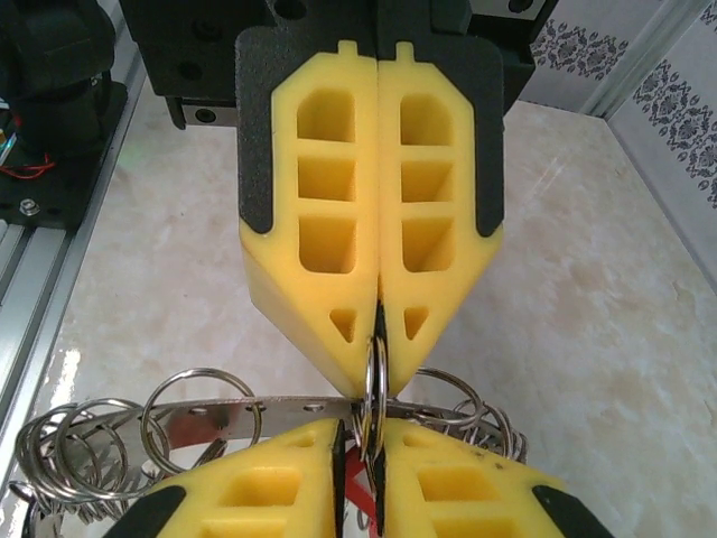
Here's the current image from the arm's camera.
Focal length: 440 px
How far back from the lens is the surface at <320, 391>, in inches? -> 13.4 in
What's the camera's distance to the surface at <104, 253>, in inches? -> 14.1 in
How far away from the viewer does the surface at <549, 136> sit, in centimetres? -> 66.8 cm
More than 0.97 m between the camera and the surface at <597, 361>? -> Nope
